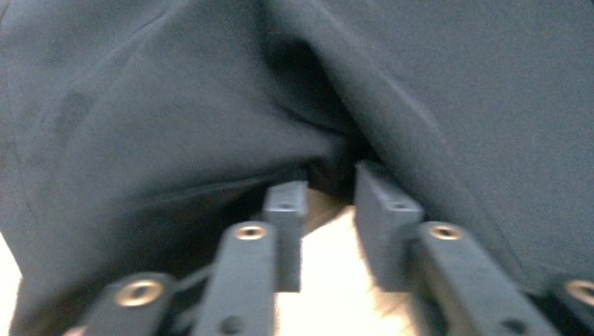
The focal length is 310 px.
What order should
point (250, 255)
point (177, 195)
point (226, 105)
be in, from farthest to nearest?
point (226, 105)
point (177, 195)
point (250, 255)

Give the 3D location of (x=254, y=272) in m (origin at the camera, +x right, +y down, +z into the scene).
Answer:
(-0.009, 0.021, 0.061)

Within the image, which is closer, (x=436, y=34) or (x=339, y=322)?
(x=339, y=322)

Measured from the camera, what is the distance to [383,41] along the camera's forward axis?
0.142 m

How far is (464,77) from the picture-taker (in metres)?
0.135

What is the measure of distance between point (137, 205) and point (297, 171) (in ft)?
0.170

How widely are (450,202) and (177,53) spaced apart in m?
0.111

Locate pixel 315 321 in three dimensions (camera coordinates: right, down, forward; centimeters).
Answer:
(0.6, 4.5, 9.0)

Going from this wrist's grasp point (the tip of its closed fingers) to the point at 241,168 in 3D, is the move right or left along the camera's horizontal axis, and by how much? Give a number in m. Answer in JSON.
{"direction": "left", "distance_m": 0.028}

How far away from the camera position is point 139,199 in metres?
0.090

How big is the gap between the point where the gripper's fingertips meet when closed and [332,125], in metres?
0.024

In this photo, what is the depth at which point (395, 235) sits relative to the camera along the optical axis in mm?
82

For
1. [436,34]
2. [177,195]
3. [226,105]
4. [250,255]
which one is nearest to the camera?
[250,255]

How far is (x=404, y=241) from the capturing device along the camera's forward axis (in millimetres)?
82

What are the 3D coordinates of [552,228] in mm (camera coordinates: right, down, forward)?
(86, 20, 101)

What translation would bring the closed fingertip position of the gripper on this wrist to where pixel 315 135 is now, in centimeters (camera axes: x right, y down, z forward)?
(-0.3, -2.0, 0.0)

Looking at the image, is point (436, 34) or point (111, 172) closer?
point (111, 172)

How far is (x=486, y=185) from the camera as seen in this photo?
10.8cm

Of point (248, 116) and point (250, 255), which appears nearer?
point (250, 255)

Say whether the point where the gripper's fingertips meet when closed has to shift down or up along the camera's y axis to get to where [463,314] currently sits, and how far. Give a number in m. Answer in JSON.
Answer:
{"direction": "down", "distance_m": 0.018}

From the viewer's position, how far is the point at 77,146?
4.08 inches

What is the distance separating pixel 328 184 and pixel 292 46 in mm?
52

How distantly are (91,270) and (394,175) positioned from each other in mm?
96

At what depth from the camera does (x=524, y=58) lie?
138 mm

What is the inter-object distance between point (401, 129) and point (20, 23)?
0.601 feet

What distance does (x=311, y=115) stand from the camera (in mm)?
117

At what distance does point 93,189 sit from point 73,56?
0.088m
